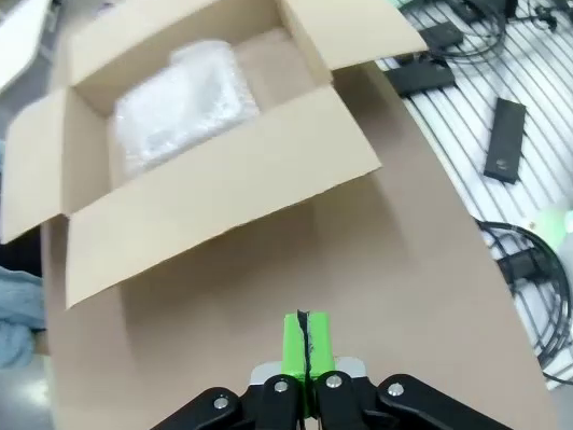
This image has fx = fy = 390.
(1) Pixel (170, 203) is how far from the camera? Roughly is fine. Answer in a sentence.
Solution: The depth is 0.36 m.
(2) Need the camera-distance difference: pixel (452, 59) minus pixel (89, 179). Roughly is fine. Answer in a sentence.
Solution: The gap is 0.11 m.
(3) Please determine how far apart pixel (452, 59) and pixel (49, 371) are. Roughly is fine. Tell me briefly.
Solution: Estimated: 1.95 m.
(4) Estimate depth: pixel (110, 158). Roughly is fine. Tell me briefly.
Solution: Roughly 0.58 m from the viewpoint.
(5) Could you estimate how far pixel (201, 36) is from the camera? Roughly is fine. Answer in a sentence.
Solution: The camera is 0.55 m from pixel (201, 36).
(6) I need to know if pixel (377, 200) is closer than 0.7 m to the camera. Return a boolean.
Solution: true
